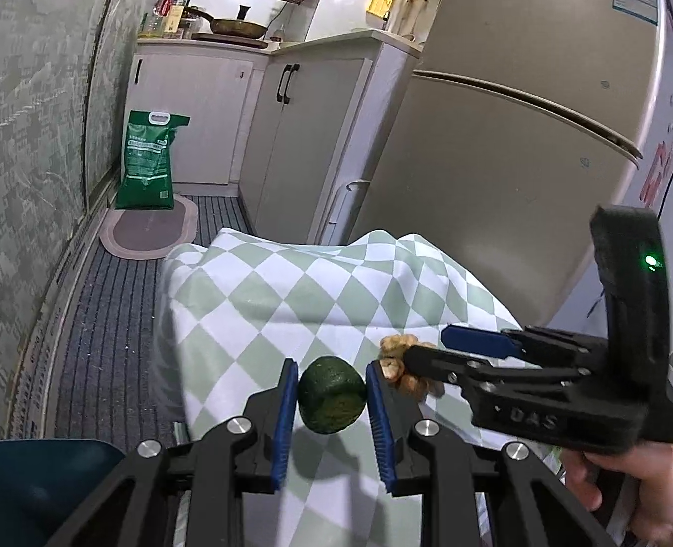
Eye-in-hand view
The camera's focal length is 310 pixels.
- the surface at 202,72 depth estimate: 0.977 m
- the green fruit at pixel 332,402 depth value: 0.111 m
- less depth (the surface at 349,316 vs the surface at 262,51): the surface at 349,316
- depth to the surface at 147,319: 0.665 m
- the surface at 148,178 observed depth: 1.031 m
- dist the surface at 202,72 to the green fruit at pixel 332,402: 1.355 m
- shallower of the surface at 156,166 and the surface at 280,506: the surface at 280,506
